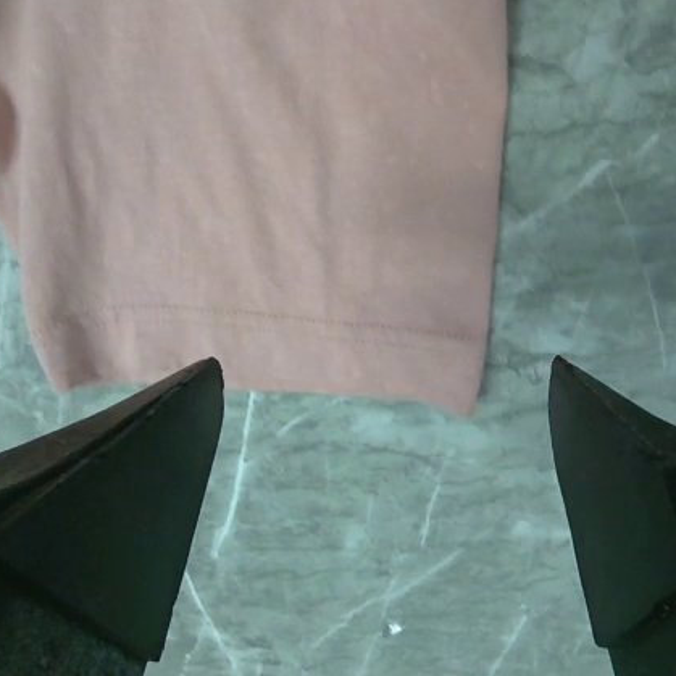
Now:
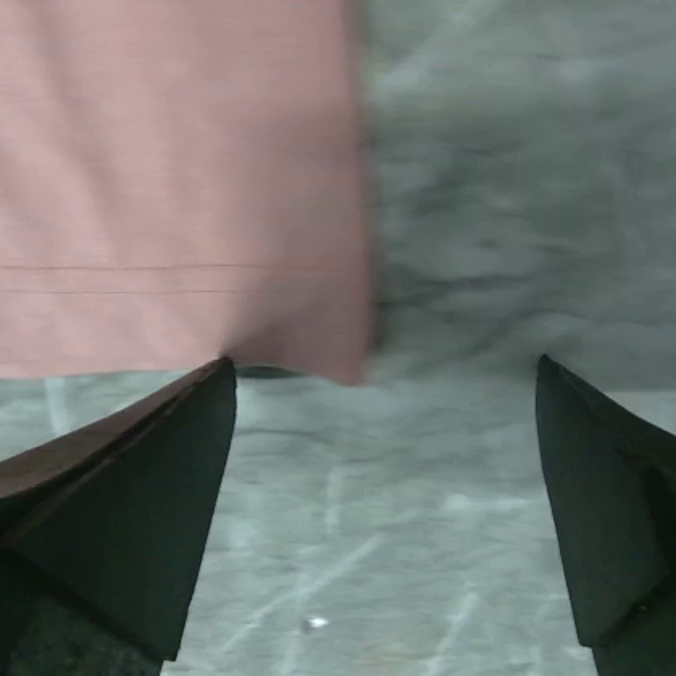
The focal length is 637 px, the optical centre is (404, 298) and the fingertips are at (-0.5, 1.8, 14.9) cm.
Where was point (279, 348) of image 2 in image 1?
[414, 388]
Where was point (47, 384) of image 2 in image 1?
[250, 397]
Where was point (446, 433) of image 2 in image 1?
[521, 468]
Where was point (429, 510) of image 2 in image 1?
[500, 533]
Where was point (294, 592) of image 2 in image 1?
[383, 596]
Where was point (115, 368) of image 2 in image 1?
[299, 389]
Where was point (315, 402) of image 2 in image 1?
[431, 432]
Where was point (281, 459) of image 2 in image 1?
[398, 475]
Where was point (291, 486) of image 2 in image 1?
[400, 499]
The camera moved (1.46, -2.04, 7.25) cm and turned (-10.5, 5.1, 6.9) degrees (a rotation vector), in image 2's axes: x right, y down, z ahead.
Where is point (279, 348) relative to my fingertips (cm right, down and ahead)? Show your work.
Match in image 1: (414, 388)
Lens distortion: small
With the camera's turn undone = (414, 388) rotated by (10.5, -5.1, -6.9) degrees = (361, 272)
Parallax in x = 361 - 279 = 82 px
Pixels from centre = 361 - 404 = -43 px
Depth = (focal length × move right - pixels from centre × move ahead) / parallax = (637 × 1.46 - (-43) × 7.25) / 82 = (930.02 - (-311.75)) / 82 = 1241.77 / 82 = 15.1 cm
Right of the camera = (x - centre x) × depth / focal length = (279 - 404) × 15.1 / 637 = -3.0 cm
Down from the camera = (y - centre y) × depth / focal length = (348 - 298) × 15.1 / 637 = 1.2 cm
From the fingertips = (right, down, depth) - fingertips = (-3.0, 1.2, 15.1) - (-0.5, 1.8, 14.9) = (-2.5, -0.6, 0.2) cm
Between the fingers? maybe
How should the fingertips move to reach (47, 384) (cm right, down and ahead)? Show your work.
Match in image 1: (250, 397)
Lens distortion: small
With the camera's turn undone = (250, 397) rotated by (10.5, -5.1, -6.9) degrees = (197, 302)
Parallax in x = 197 - 47 = 150 px
Pixels from centre = 197 - 404 = -207 px
Depth = (focal length × move right - pixels from centre × move ahead) / parallax = (637 × 1.46 - (-207) × 7.25) / 150 = (930.02 - (-1500.75)) / 150 = 2430.77 / 150 = 16.2 cm
Right of the camera = (x - centre x) × depth / focal length = (47 - 404) × 16.2 / 637 = -9.1 cm
Down from the camera = (y - centre y) × depth / focal length = (384 - 298) × 16.2 / 637 = 2.2 cm
From the fingertips = (right, down, depth) - fingertips = (-9.1, 2.2, 16.2) - (-0.5, 1.8, 14.9) = (-8.6, 0.4, 1.3) cm
Between the fingers? no
